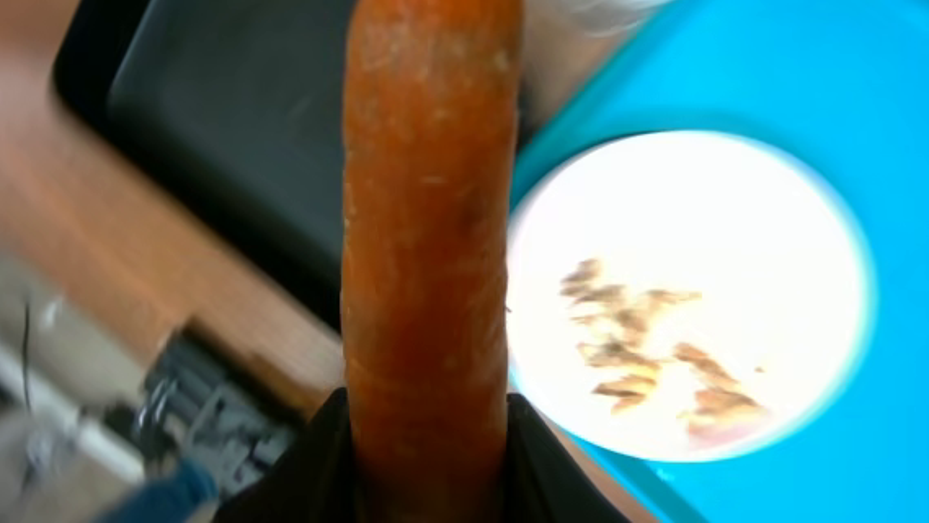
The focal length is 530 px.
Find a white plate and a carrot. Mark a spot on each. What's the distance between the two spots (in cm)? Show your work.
White plate: pixel (701, 213), depth ≈ 28.7 cm
Carrot: pixel (436, 22), depth ≈ 6.0 cm
Difference in the image plane ≈ 14.8 cm
Depth difference = 28.7 − 6.0 = 22.7 cm
Straight-line distance = √(difference in the image plane² + depth difference²) = √(14.8² + 22.7²) = 27.1 cm
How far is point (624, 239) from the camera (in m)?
0.299
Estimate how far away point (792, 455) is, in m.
0.307
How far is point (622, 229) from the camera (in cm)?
29.9
